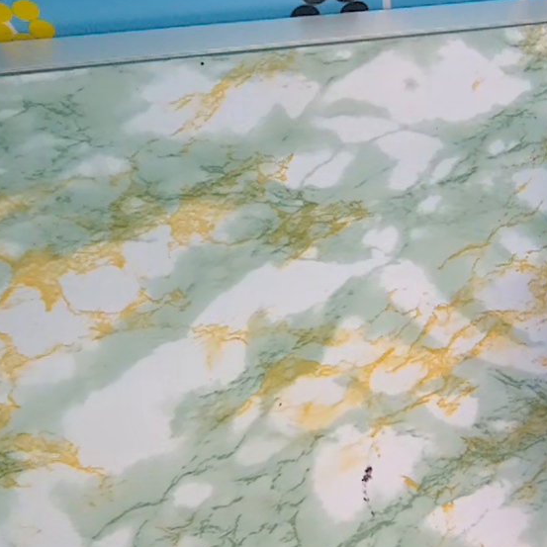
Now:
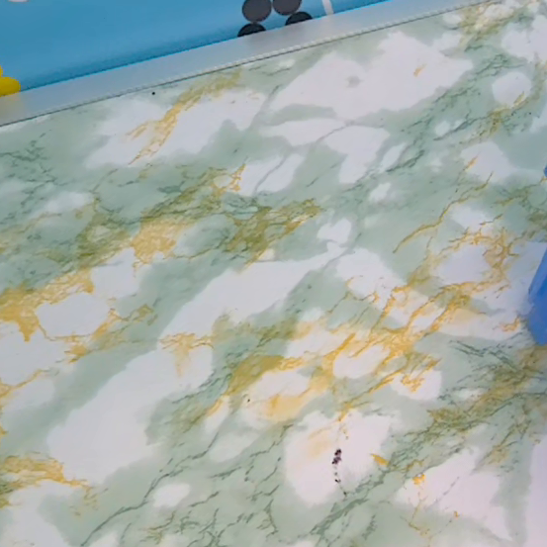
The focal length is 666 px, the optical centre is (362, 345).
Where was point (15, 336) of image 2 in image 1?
[35, 304]
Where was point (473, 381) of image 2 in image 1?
[509, 412]
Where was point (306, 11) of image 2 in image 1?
[363, 1]
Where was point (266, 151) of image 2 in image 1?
[316, 144]
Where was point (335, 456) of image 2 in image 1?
[365, 473]
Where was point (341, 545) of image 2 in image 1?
out of view
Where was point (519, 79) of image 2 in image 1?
out of view
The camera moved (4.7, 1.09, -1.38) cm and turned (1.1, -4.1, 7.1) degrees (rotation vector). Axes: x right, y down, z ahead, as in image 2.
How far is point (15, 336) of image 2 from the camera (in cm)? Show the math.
In image 1: (35, 304)
Lens distortion: small
Corrected for the turn = (35, 304) rotated by (-1.1, 4.1, -7.1) degrees = (91, 354)
Disparity in x = 91 - 15 = 76 px
Pixels from centre = 91 - 362 = -271 px
Depth = (focal length * move right - pixels from centre * move ahead) / disparity = (666 * 4.7 - (-271) * (-1.38)) / 76 = (3130.2 - 373.98) / 76 = 2756.22 / 76 = 36.3 cm
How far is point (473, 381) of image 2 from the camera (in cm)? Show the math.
In image 1: (509, 412)
Lens distortion: small
Corrected for the turn = (509, 412) rotated by (-1.1, 4.1, -7.1) degrees = (568, 404)
Disparity in x = 568 - 473 = 95 px
Pixels from centre = 568 - 362 = 206 px
Depth = (focal length * move right - pixels from centre * move ahead) / disparity = (666 * 4.7 - 206 * (-1.38)) / 95 = (3130.2 - (-284.28)) / 95 = 3414.48 / 95 = 35.9 cm
